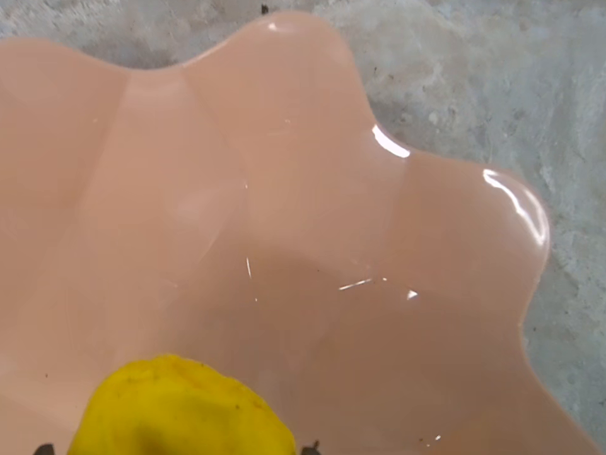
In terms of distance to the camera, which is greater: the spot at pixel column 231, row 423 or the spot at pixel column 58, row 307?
the spot at pixel column 58, row 307
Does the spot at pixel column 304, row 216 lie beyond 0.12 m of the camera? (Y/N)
Y
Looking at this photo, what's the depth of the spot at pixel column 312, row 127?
roughly 0.167 m
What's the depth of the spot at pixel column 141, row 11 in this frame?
roughly 0.186 m
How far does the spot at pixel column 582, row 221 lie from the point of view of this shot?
roughly 0.277 m
